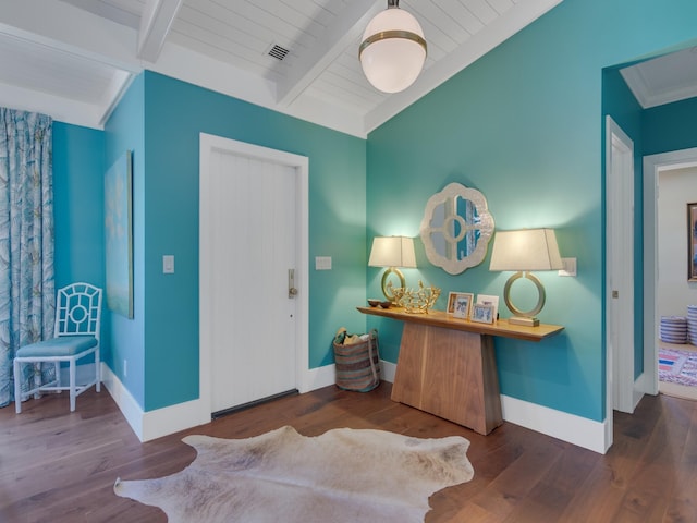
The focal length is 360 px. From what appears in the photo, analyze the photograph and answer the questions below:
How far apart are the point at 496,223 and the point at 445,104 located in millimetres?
1188

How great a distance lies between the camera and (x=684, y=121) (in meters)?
3.02

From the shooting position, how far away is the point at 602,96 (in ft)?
7.64

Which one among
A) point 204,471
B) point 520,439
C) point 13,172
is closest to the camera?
point 204,471

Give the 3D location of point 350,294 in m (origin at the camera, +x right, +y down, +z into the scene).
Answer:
(0.02, 0.35, 3.73)

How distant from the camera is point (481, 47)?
2.82m

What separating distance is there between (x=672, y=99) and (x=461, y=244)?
87.8 inches

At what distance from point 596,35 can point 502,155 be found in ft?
2.94

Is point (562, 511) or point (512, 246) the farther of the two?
point (512, 246)

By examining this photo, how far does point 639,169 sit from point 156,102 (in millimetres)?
4024

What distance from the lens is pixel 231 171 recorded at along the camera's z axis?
9.59 feet

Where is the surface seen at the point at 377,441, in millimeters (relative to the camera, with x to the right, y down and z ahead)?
(196, 1225, 2416)

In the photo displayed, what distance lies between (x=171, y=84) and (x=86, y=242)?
197 cm

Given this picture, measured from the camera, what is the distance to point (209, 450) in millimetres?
2312

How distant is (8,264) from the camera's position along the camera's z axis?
3.04 meters

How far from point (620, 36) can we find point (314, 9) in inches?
77.3

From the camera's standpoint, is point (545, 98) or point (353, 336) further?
point (353, 336)

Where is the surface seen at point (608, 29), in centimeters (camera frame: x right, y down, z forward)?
(167, -149, 228)

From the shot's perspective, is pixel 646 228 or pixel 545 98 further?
pixel 646 228

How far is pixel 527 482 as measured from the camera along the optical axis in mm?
2002

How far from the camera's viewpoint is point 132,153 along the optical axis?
2.67m

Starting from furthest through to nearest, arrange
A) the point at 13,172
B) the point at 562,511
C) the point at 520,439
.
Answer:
the point at 13,172, the point at 520,439, the point at 562,511

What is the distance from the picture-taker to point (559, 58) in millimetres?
2488
